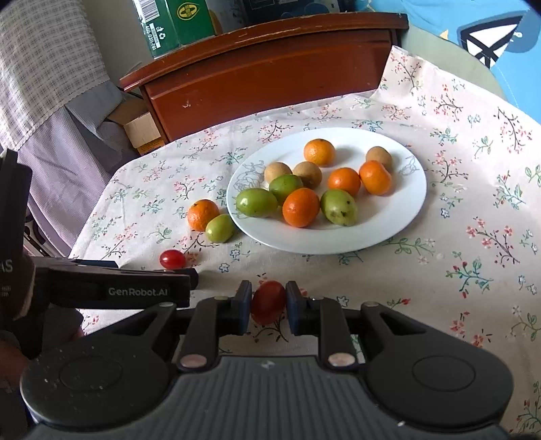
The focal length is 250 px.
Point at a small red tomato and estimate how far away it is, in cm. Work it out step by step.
Position in the image: (268, 302)
Edge pixels: (262, 325), (275, 280)
Span in the image = sqrt((275 - 262)^2 + (325 - 280)^2) = 47 px
Real span: about 2.6 cm
Distance from the camera = focal length * real span / span in the image = 250 * 2.6 / 47 = 13.8 cm
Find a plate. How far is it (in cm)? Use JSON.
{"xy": [410, 202], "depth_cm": 19.2}
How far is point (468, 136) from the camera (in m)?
0.225
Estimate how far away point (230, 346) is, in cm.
16.0
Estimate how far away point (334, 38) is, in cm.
30.7
